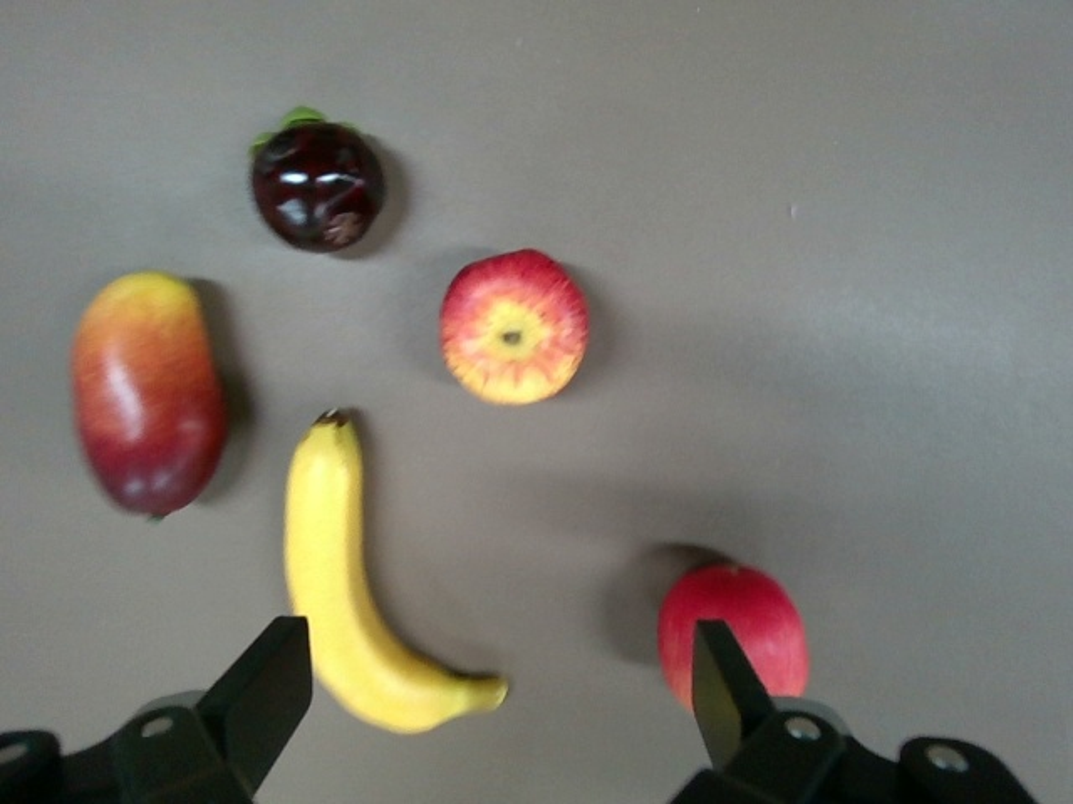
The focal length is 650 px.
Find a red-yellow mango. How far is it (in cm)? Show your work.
Position in the image: (150, 396)
Edge pixels: (114, 282), (178, 507)
Size in pixels = √((178 − 114)² + (507 − 282)²) = 234 px
Real size ≈ 11.2 cm
Depth = focal length × real size ÷ size in pixels = 650 × 11.2 ÷ 234 = 31.1 cm
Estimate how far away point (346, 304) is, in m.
0.343
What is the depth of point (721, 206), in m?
0.333
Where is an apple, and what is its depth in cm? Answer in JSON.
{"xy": [513, 327], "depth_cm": 28.3}
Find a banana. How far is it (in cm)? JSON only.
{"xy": [351, 587], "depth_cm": 34.1}
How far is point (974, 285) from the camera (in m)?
0.339
